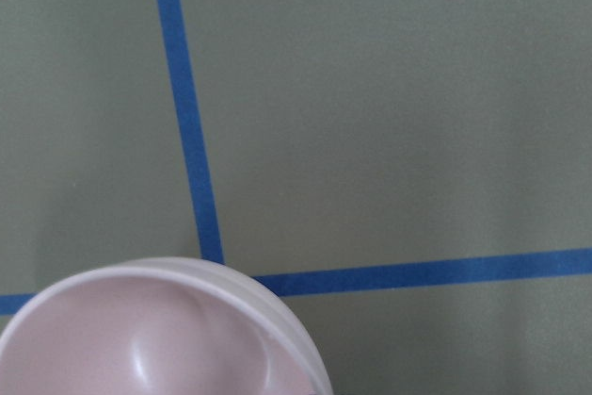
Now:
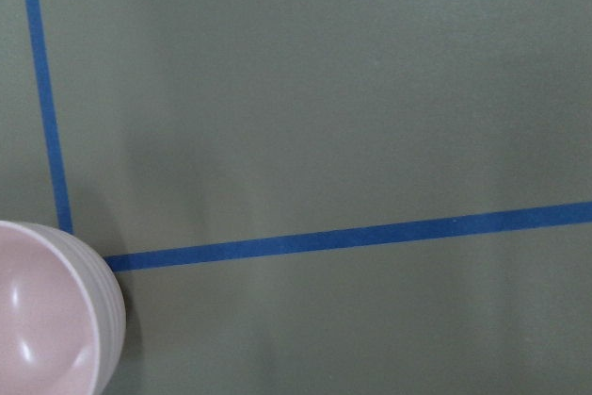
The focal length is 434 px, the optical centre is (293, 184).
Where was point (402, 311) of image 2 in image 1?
out of view
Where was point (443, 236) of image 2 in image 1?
out of view
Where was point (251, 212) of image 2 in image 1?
[554, 212]
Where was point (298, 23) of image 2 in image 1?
out of view
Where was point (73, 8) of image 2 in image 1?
out of view
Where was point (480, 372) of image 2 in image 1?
out of view
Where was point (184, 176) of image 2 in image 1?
[444, 156]
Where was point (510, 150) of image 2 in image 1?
out of view
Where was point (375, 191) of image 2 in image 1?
out of view
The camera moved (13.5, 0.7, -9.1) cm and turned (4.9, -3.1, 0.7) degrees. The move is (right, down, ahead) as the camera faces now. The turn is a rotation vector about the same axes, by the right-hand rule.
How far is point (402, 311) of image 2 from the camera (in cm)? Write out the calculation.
In image 1: out of view, so can't triangulate
Estimated depth ≈ 23.6 cm
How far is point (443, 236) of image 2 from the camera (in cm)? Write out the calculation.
In image 1: out of view, so can't triangulate
Estimated depth ≈ 23.1 cm
